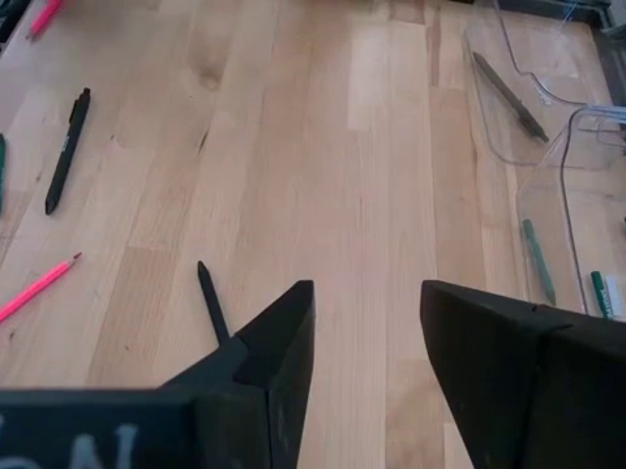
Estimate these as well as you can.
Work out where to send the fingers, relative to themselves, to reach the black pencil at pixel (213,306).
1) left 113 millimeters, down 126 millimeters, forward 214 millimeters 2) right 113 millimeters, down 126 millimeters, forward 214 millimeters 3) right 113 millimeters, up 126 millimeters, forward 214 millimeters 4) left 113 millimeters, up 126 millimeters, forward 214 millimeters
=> 1
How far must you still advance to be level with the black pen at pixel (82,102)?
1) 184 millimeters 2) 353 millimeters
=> 2
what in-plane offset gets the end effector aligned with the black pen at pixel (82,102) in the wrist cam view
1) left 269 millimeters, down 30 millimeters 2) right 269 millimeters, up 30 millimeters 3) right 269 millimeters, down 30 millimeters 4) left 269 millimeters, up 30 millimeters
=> 4
